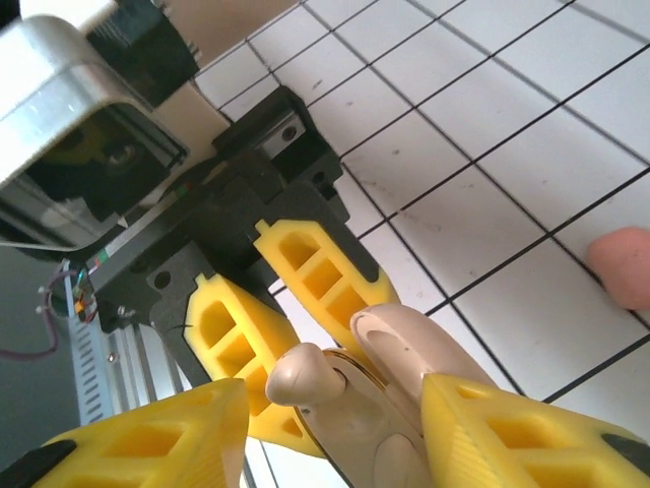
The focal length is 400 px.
Operator: Image-space vertical direction of the pink blob relative to the earbud: up or down?
[a] down
[b] up
Robot: [b] up
Operator: Should the case at (x=382, y=442) go down or up in the frame in order to reach the pink blob?
[a] down
[b] up
Robot: [b] up
Operator: Compared with the pink blob, is the case at (x=382, y=442) on the right or the left in the picture?
[a] left
[b] right
Robot: [a] left
Operator: right or left: where does the pink blob have to go to get to the earbud?
[a] left
[b] right
Robot: [a] left
Operator: Can you tell me whether moving the gripper 100 millimetres forward would bring its fingertips beyond the pink blob?
[a] No
[b] Yes
Robot: [a] No
Operator: Is the case at (x=382, y=442) closer to the camera or farther from it than the pink blob?
[a] closer
[b] farther
Robot: [a] closer
